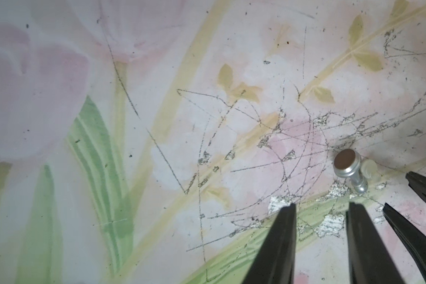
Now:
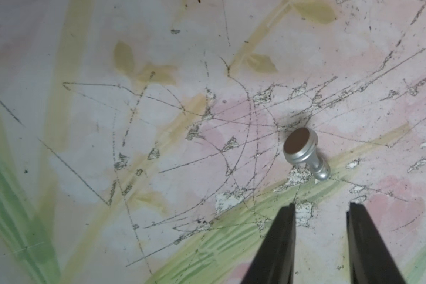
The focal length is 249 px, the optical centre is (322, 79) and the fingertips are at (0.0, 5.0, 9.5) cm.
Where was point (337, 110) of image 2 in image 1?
[374, 139]
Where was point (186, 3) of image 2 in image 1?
[278, 43]
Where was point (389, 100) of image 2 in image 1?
[415, 136]
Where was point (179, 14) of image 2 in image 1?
[271, 50]
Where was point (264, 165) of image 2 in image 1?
[312, 177]
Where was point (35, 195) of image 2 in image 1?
[132, 177]
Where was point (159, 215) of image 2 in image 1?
[223, 209]
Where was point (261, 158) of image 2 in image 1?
[311, 170]
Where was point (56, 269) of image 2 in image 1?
[130, 245]
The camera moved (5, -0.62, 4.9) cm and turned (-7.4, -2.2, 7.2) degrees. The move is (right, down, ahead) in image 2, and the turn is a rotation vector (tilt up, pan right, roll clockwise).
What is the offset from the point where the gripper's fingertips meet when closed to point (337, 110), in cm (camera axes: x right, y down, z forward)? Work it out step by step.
In image 1: (374, 139)
Lens distortion: small
Without the rotation = (374, 139) rotated by (7.4, 2.2, -7.2) degrees = (388, 99)
Parallax in x = 388 - 337 = 51 px
Pixels from centre = 388 - 322 = 66 px
Depth = (focal length · move right - pixels from centre · move ahead) / parallax = (249 · 5 - 66 · 4.9) / 51 = (1245 - 323.4) / 51 = 921.6 / 51 = 18.1 cm
Right of the camera = (x - centre x) · depth / focal length = (337 - 322) · 18.1 / 249 = 1.1 cm
Down from the camera = (y - centre y) · depth / focal length = (110 - 79) · 18.1 / 249 = 2.3 cm
Offset = (right, down, depth) - fingertips = (1.1, 2.3, 18.1) - (0.0, 5.0, 9.5) = (1.1, -2.7, 8.6) cm
Between the fingers? no
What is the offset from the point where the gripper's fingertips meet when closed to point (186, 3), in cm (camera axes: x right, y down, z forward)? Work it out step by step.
In image 1: (278, 43)
Lens distortion: small
Without the rotation = (278, 43) rotated by (7.4, 2.2, -7.2) degrees = (280, 15)
Parallax in x = 280 - 186 = 94 px
Pixels from centre = 280 - 322 = -42 px
Depth = (focal length · move right - pixels from centre · move ahead) / parallax = (249 · 5 - (-42) · 4.9) / 94 = (1245 - (-205.8)) / 94 = 1450.8 / 94 = 15.4 cm
Right of the camera ≈ -8.4 cm
Down from the camera ≈ -4.4 cm
Offset = (right, down, depth) - fingertips = (-8.4, -4.4, 15.4) - (0.0, 5.0, 9.5) = (-8.4, -9.4, 5.9) cm
Between the fingers? no
